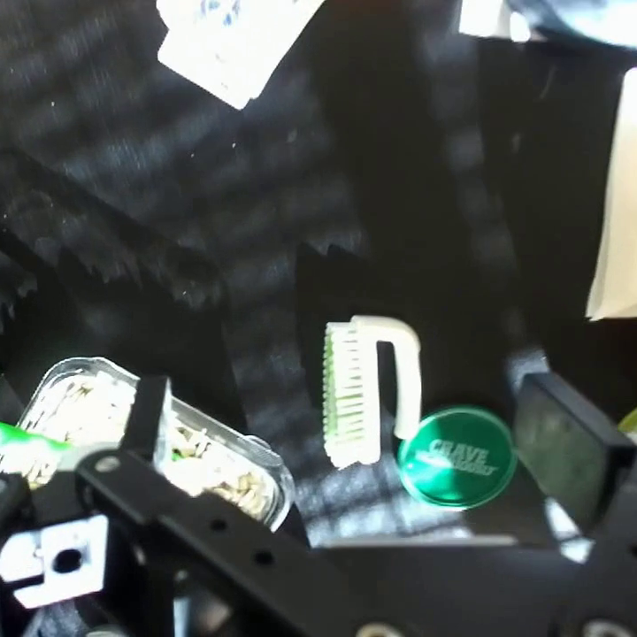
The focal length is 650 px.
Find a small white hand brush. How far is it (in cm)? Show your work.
Position in the image: (371, 394)
Edge pixels: (372, 316), (372, 463)
Size in pixels = 463 - 316 = 147 px
True size: about 10.1 cm
Depth = focal length * true size / size in pixels = 650 * 10.1 / 147 = 44.7 cm
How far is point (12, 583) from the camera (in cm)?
10.2
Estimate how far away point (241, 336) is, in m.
0.47
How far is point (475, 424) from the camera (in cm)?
47.4
